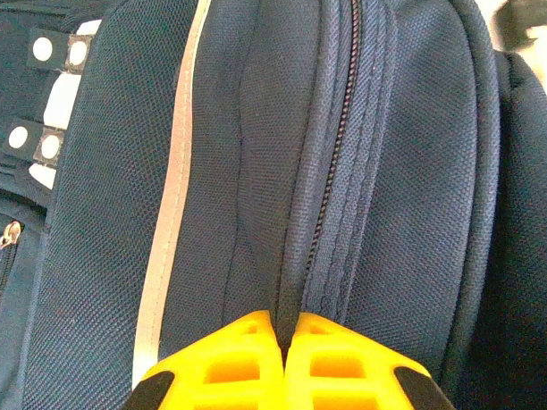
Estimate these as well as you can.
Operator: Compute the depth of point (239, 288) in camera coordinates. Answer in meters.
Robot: Roughly 0.110 m.
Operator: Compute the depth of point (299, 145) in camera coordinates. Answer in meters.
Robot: Roughly 0.090 m.
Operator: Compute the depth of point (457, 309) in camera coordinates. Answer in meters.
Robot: Roughly 0.090 m.
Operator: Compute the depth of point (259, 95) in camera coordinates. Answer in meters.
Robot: Roughly 0.103 m.
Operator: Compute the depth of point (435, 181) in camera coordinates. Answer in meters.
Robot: Roughly 0.094 m.
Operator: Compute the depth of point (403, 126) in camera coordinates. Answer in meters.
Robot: Roughly 0.099 m.
